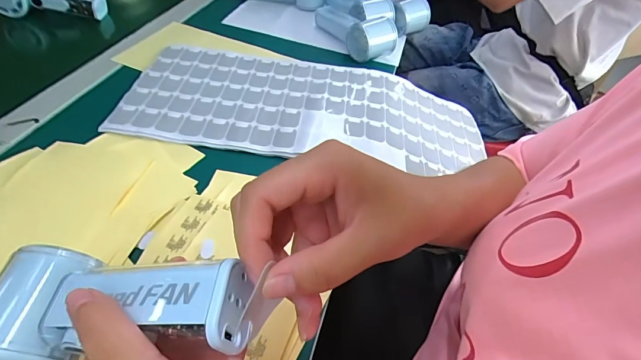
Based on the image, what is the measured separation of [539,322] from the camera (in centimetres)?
19.2

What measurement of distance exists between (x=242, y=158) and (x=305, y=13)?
15.85 inches

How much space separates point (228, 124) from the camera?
1.374 feet

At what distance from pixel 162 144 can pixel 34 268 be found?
219mm

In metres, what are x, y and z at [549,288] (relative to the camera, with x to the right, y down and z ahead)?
(0.125, 0.059, 0.196)

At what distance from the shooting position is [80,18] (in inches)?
22.74

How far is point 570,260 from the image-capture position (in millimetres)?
193

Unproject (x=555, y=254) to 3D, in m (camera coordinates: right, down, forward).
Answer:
(0.130, 0.041, 0.199)

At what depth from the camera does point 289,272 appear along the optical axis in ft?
0.519

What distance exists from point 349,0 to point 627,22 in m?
0.539

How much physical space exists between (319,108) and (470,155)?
0.696 ft

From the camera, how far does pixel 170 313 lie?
0.157 meters

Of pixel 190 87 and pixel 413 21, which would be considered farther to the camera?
pixel 413 21

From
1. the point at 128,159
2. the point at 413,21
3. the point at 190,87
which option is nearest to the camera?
the point at 128,159

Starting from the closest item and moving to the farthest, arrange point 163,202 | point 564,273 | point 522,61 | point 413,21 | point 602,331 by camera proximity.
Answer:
point 602,331 → point 564,273 → point 163,202 → point 413,21 → point 522,61

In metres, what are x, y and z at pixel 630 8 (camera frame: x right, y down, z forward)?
(0.578, -0.320, 0.671)

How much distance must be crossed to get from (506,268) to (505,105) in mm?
693

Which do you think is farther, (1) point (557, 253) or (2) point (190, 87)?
(2) point (190, 87)

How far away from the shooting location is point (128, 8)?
1.017 metres

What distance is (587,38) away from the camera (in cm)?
70.5

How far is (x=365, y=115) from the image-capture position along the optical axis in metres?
0.450

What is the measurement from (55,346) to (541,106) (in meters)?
0.907

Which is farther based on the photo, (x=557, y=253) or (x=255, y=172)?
(x=255, y=172)
